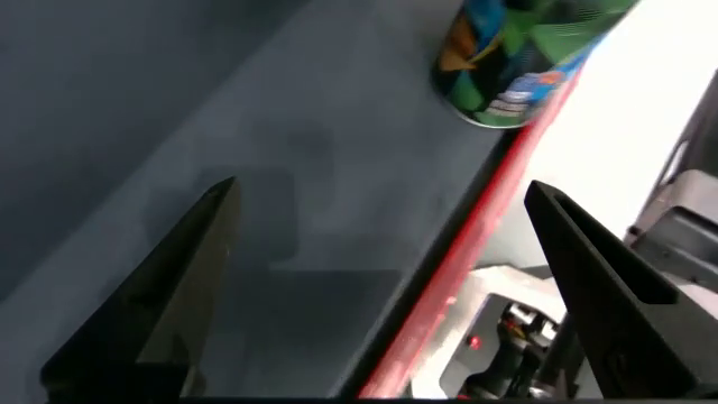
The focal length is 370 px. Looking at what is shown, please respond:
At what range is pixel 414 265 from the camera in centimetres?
16.9

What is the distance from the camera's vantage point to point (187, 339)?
0.09 meters

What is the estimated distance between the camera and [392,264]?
0.17 metres

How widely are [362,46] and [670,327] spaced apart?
183 millimetres

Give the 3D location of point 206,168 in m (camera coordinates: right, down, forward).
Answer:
(-0.074, -0.019, 0.178)

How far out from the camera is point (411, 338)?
0.17 metres

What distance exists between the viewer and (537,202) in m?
0.12

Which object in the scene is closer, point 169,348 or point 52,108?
point 169,348

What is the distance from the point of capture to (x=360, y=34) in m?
0.21

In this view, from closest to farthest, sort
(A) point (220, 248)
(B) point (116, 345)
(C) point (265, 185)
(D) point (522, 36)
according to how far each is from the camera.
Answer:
(B) point (116, 345)
(A) point (220, 248)
(D) point (522, 36)
(C) point (265, 185)

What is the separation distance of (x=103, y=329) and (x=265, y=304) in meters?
0.09

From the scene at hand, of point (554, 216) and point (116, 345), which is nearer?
point (116, 345)

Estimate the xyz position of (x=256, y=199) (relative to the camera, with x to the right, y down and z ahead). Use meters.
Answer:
(-0.049, -0.004, 0.174)

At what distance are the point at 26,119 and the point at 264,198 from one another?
0.12 metres

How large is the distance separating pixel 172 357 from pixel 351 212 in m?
0.11

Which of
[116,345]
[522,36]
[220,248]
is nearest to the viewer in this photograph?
[116,345]

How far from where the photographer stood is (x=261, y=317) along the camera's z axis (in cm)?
15.8

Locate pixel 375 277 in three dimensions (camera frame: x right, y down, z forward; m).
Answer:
(0.007, 0.031, 0.166)

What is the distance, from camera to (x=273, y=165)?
7.08 inches

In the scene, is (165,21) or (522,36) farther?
(165,21)

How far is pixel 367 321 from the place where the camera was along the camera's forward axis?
16.0 centimetres

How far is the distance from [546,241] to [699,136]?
0.43 m

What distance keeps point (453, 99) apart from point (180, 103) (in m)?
0.14
